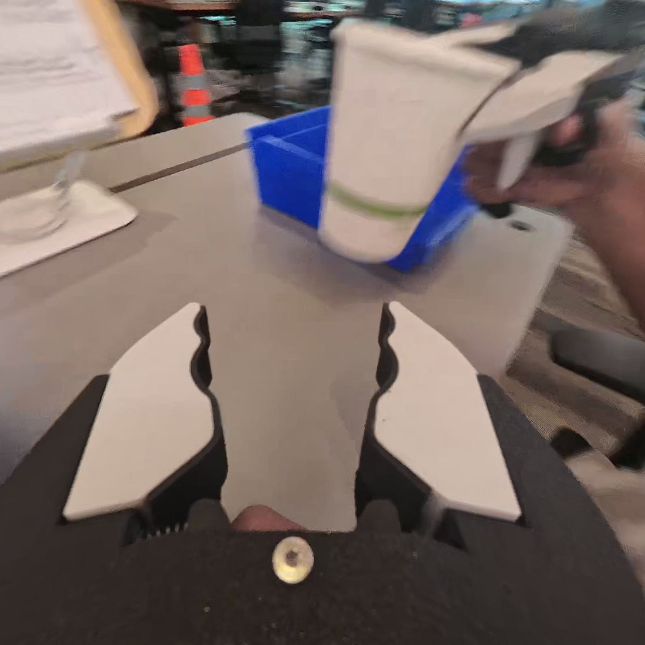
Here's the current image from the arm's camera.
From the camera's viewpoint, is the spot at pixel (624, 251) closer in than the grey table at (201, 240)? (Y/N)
Y
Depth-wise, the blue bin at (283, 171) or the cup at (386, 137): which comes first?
the cup
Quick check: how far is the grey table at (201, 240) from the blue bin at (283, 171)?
14.6 cm
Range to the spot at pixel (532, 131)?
19.1 cm
